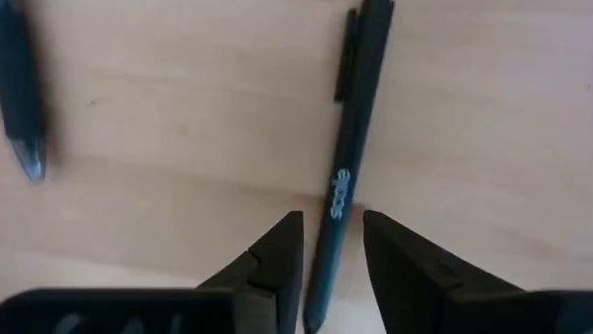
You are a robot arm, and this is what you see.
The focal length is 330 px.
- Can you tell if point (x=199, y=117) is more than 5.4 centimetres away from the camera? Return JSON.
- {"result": true}
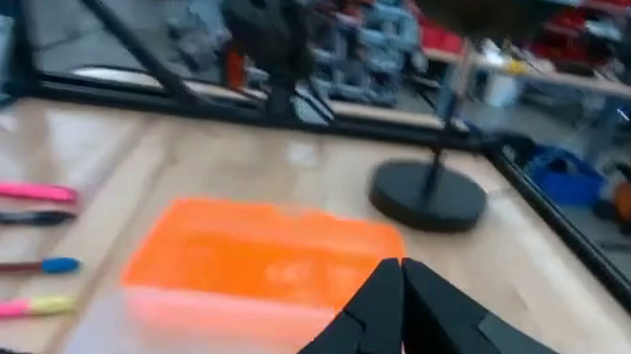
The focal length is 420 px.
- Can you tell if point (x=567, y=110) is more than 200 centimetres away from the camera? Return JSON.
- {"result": true}
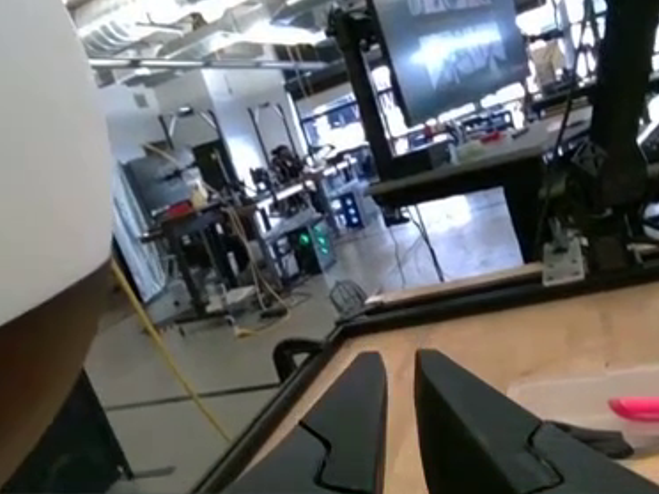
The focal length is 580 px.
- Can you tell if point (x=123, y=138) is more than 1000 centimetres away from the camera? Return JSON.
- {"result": false}
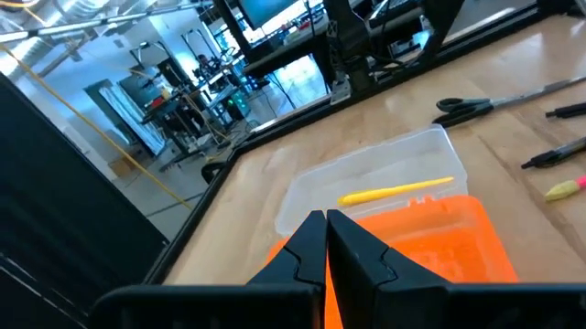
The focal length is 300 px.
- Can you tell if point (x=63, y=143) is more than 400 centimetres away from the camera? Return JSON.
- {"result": false}
